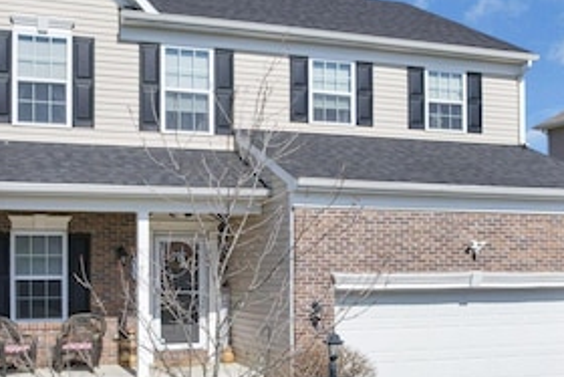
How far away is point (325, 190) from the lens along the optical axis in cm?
1053

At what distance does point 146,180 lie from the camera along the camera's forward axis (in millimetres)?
11420

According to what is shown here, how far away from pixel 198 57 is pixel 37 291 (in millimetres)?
5556

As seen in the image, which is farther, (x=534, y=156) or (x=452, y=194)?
(x=534, y=156)

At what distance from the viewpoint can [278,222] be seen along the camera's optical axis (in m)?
10.8

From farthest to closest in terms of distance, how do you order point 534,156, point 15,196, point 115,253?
point 534,156, point 115,253, point 15,196

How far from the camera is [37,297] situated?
1207 centimetres

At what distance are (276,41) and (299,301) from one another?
6444mm

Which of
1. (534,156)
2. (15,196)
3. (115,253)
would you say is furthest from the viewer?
(534,156)

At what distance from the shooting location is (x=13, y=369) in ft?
36.9

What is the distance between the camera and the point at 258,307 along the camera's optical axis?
11705mm

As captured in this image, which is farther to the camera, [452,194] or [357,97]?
[357,97]

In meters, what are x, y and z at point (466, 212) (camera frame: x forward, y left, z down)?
(11.47, -3.00, 0.42)

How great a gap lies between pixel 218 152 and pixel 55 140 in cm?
310

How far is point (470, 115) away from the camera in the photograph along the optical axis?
16.0m

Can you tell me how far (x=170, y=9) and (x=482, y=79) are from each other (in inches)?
282

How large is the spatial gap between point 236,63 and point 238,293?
4.73 metres

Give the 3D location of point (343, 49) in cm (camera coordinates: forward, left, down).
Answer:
(1506, -127, -288)

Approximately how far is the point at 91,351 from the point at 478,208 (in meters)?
6.90

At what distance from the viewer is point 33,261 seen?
12.1 m

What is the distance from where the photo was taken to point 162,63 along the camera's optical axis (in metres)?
13.8

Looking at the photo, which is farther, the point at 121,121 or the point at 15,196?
the point at 121,121

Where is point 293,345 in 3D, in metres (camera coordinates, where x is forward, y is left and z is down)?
(9.57, -0.15, 2.22)
